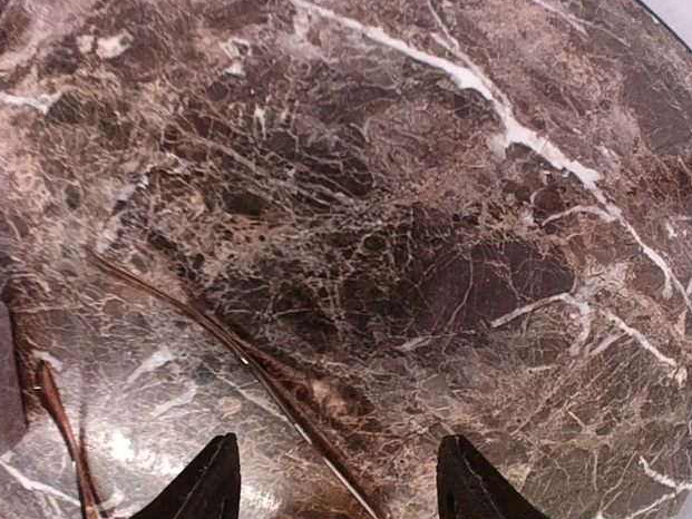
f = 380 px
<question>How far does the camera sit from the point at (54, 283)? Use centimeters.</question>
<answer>Approx. 12 centimeters</answer>
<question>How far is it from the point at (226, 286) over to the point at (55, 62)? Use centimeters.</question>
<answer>Approx. 13 centimeters</answer>
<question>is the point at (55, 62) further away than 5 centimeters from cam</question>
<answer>Yep</answer>
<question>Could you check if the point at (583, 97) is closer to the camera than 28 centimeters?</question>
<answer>Yep</answer>
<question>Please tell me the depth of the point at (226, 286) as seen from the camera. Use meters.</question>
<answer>Approx. 0.13 meters</answer>
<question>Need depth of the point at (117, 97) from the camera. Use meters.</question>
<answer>Approx. 0.12 meters</answer>
